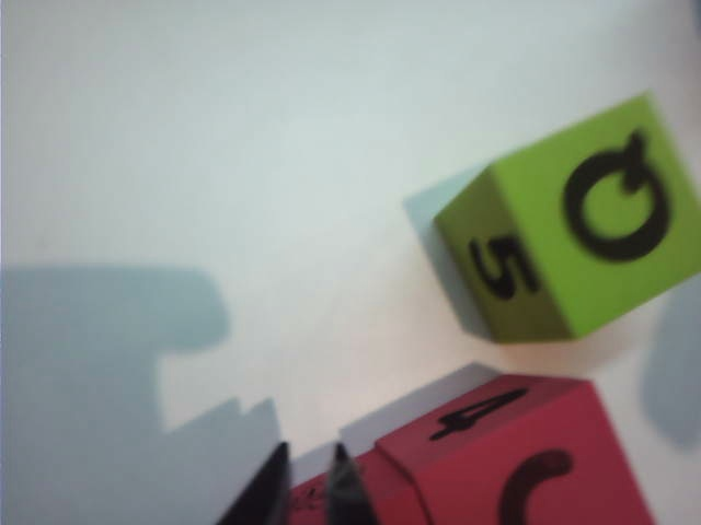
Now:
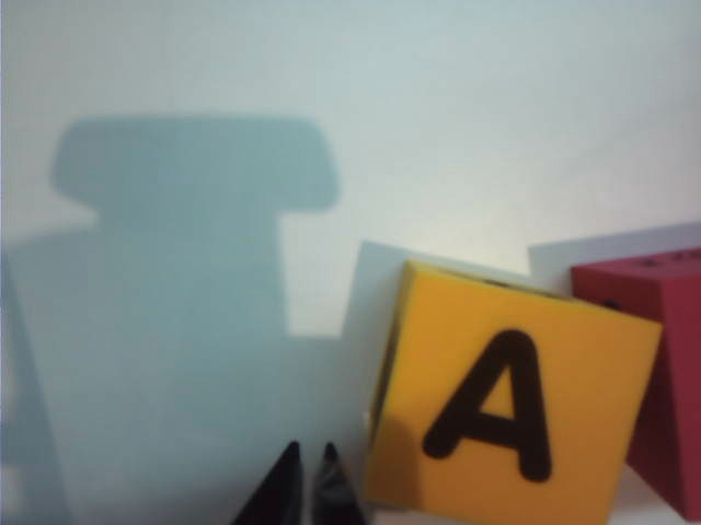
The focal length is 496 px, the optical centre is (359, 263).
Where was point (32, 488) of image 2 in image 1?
out of view
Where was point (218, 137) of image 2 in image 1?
out of view
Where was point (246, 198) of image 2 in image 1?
out of view
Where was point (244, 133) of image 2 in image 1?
out of view
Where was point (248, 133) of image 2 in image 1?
out of view
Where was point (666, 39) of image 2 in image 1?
[273, 285]
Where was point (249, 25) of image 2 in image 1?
out of view
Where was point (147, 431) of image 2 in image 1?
out of view
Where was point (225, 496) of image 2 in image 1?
out of view
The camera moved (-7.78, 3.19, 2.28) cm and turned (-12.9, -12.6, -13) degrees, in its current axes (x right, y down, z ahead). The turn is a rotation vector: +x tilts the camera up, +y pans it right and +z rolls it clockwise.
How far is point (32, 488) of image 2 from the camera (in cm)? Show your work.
In image 1: out of view, so can't triangulate
Depth by eye ≈ 16.2 cm
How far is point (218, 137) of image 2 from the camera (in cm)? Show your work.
In image 1: out of view, so can't triangulate
Depth by eye ≈ 15.4 cm
